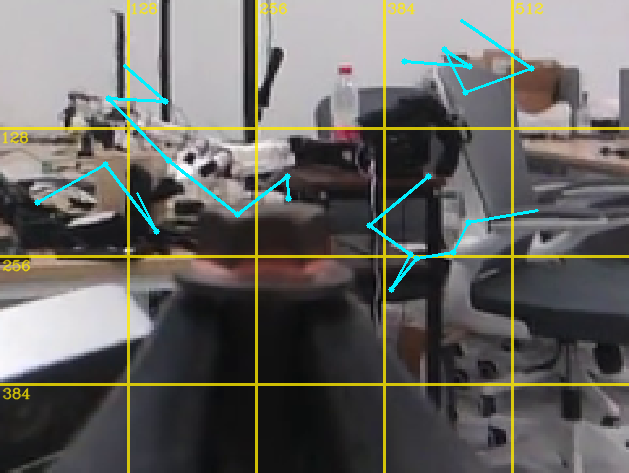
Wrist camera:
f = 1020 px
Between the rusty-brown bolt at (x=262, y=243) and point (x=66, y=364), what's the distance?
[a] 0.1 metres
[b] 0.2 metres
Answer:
a
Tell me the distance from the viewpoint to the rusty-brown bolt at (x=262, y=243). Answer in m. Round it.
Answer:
0.1 metres.
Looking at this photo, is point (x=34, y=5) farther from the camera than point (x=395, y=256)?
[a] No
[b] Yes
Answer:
b
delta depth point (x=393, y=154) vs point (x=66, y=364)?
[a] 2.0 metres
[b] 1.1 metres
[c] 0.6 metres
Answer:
a
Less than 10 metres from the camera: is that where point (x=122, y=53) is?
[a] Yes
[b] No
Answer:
a
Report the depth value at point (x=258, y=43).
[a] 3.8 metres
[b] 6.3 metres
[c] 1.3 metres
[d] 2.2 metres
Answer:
d
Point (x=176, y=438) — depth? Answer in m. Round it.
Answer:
0.1 metres.
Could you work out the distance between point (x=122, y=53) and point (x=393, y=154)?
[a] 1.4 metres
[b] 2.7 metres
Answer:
b
